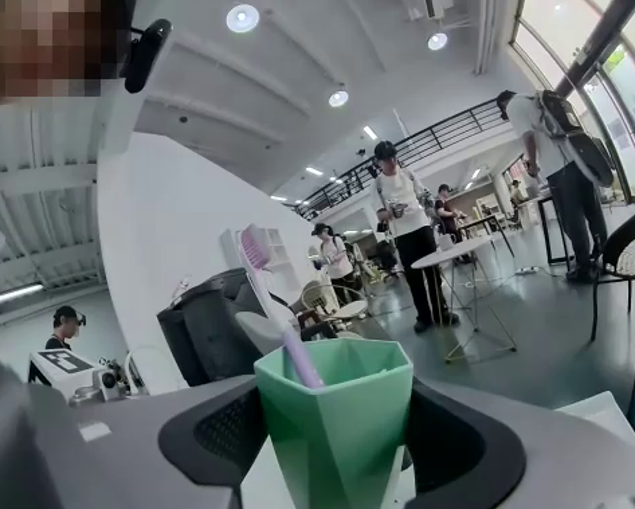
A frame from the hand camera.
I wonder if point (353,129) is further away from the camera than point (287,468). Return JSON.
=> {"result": true}
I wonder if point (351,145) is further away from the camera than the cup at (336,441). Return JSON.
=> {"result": true}
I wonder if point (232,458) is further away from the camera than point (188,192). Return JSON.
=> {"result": false}
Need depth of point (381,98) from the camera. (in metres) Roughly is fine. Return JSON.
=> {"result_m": 5.0}
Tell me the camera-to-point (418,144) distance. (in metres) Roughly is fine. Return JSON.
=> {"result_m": 4.8}
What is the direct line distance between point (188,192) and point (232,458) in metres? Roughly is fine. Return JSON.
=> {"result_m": 3.2}
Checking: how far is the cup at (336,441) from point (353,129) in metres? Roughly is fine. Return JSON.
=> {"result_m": 7.1}
